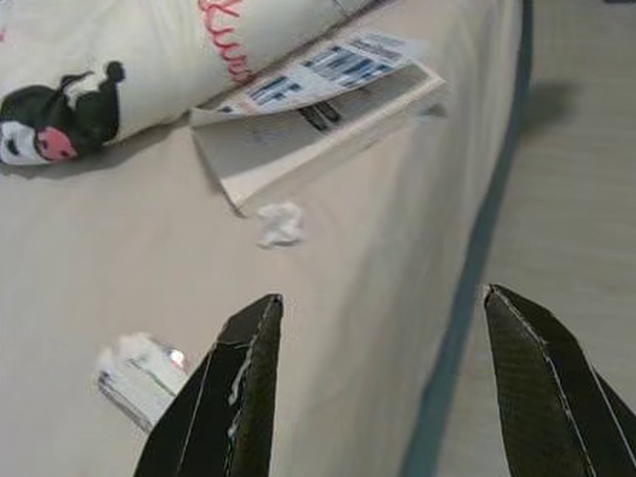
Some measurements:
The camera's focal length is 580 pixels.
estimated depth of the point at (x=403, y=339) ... 45cm.
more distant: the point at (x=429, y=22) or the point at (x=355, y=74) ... The point at (x=429, y=22).
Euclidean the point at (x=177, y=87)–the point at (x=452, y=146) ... 26cm.
